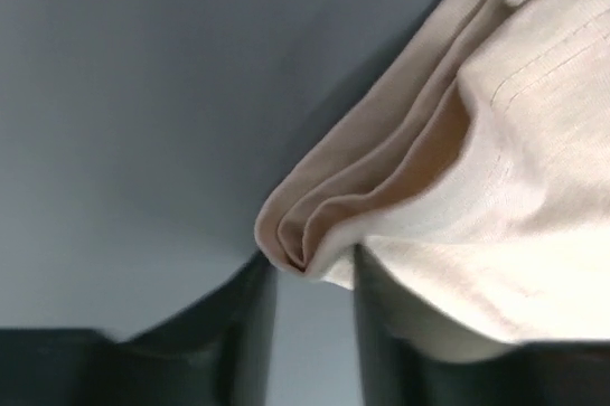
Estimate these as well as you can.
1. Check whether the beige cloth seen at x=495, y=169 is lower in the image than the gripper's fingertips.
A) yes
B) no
B
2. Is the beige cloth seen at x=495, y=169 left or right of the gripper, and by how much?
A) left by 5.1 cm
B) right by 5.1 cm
B
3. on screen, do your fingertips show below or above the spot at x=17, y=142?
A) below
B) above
A
